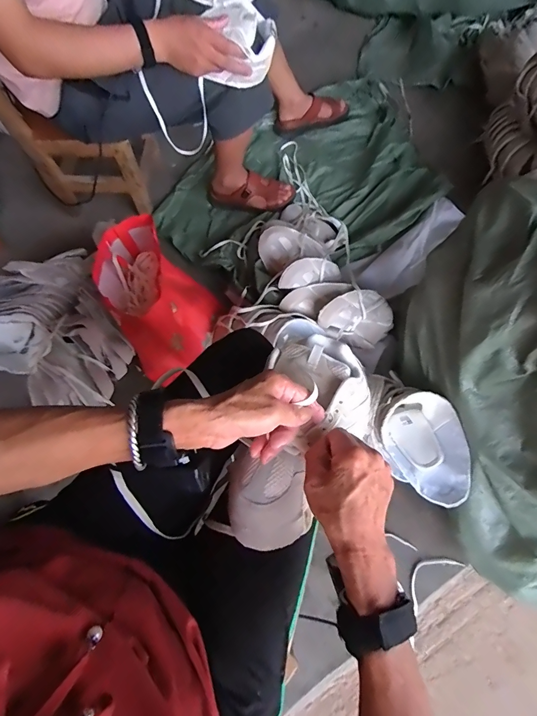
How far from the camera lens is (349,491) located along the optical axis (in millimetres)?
299

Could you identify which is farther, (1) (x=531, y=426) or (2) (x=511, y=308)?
(1) (x=531, y=426)

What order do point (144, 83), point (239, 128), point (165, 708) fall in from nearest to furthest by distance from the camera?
point (165, 708) < point (144, 83) < point (239, 128)

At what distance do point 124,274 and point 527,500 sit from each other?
3.176 feet

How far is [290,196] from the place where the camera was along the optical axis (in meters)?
1.237

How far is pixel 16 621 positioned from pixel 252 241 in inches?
41.46

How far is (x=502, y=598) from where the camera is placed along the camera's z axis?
30.64 inches

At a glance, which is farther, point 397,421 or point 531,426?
point 397,421

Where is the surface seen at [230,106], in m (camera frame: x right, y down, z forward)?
(-0.096, -0.629, 0.893)

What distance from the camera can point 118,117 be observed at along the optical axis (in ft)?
3.048

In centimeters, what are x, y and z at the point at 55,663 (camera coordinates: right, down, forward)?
(-15.3, 21.9, 25.7)

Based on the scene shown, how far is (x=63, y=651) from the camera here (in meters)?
0.266

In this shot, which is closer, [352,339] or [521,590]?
[521,590]

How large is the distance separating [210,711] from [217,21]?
111.5 centimetres

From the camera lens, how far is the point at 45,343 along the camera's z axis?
84.9 centimetres

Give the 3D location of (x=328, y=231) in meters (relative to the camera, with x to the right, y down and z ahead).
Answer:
(0.188, -0.395, 1.117)

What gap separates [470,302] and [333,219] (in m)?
0.624

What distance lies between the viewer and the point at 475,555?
2.355 ft

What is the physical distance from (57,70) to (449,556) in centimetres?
131.8

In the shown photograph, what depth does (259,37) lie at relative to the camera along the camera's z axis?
762 millimetres

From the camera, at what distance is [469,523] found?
708 millimetres

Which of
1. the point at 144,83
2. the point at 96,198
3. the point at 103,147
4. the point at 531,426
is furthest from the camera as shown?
the point at 96,198

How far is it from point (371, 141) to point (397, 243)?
1.768 ft
